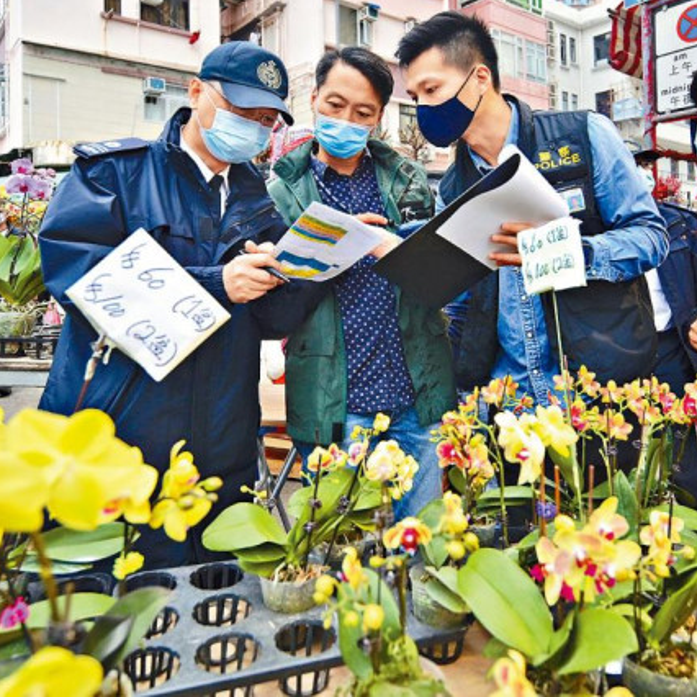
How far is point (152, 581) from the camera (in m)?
1.009
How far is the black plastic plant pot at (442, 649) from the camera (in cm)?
87.9
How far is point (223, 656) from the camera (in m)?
0.844
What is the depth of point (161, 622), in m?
0.936
